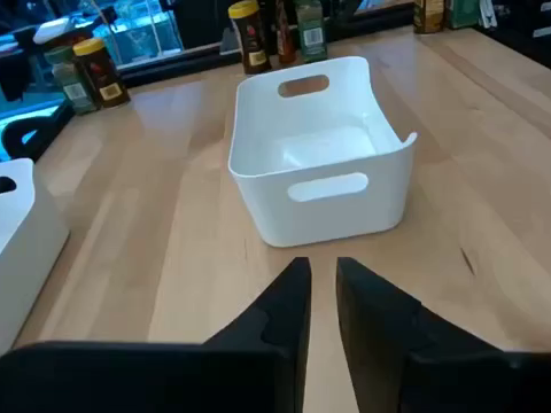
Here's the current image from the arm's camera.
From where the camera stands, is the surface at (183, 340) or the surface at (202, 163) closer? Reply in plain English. The surface at (183, 340) is in front.
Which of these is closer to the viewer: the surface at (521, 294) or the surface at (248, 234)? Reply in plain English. The surface at (521, 294).
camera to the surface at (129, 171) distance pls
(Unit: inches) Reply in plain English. About 18.5 in.
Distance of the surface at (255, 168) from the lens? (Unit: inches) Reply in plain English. It's 15.2 in away.
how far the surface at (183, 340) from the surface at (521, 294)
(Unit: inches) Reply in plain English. ~9.2 in
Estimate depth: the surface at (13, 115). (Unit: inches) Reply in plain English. Maybe 116.5 in.
